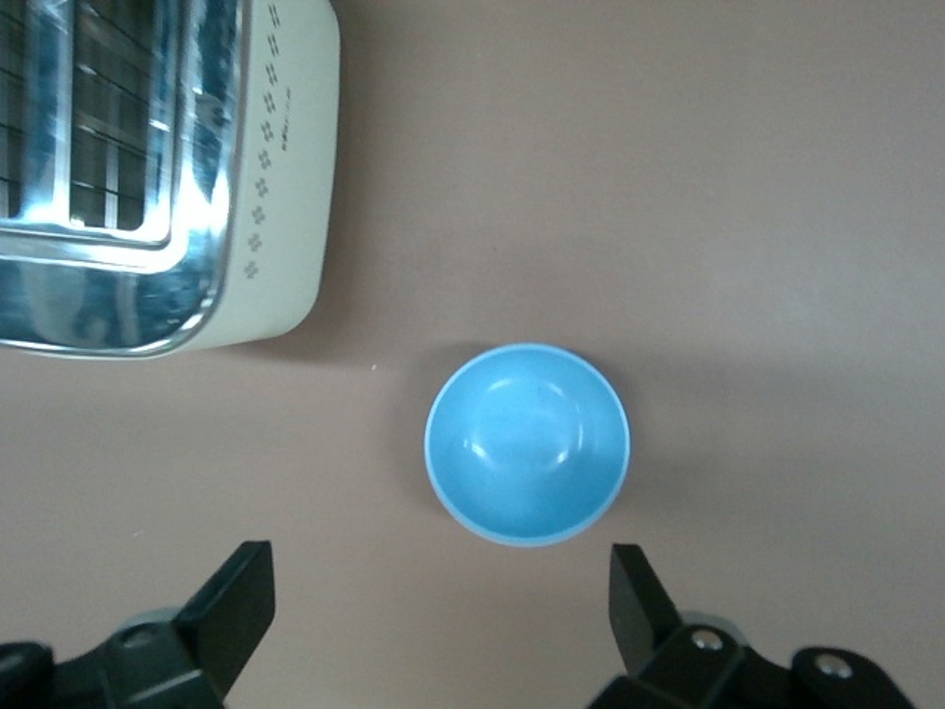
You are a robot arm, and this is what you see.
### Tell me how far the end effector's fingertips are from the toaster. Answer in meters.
Something like 0.216 meters.

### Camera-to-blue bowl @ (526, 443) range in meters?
I'd say 0.420 meters.

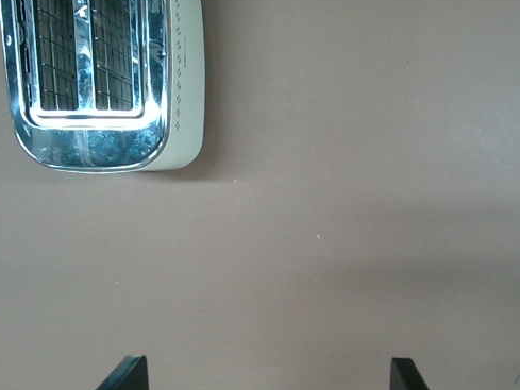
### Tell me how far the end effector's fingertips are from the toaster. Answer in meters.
Something like 0.386 meters.

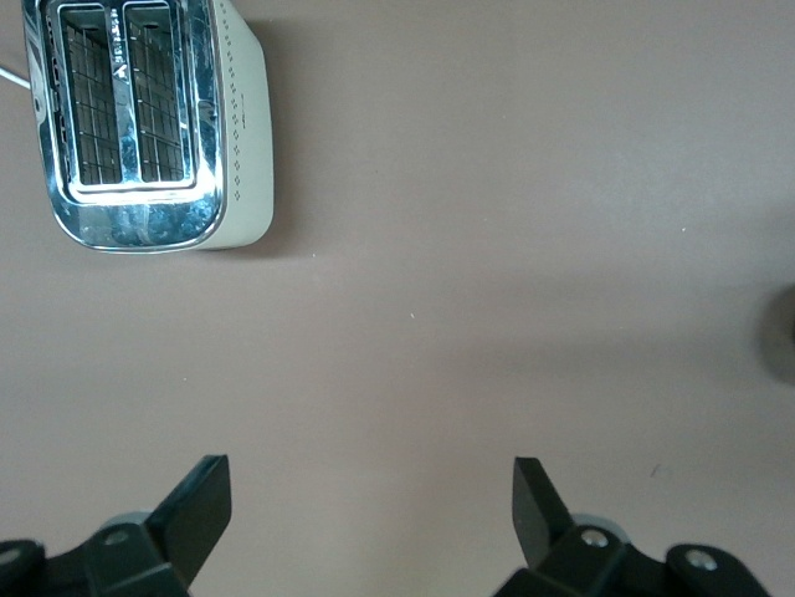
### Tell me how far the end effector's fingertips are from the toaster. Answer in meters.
Something like 0.414 meters.

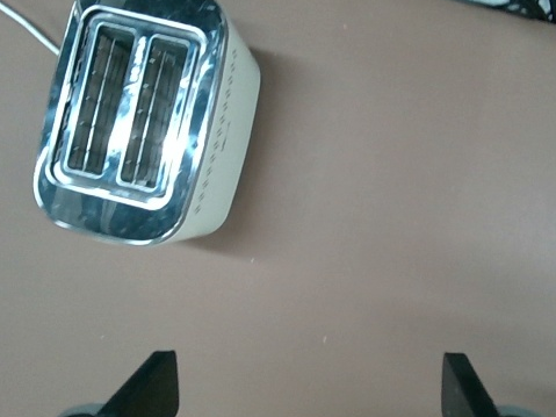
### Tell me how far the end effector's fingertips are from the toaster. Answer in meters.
Something like 0.375 meters.

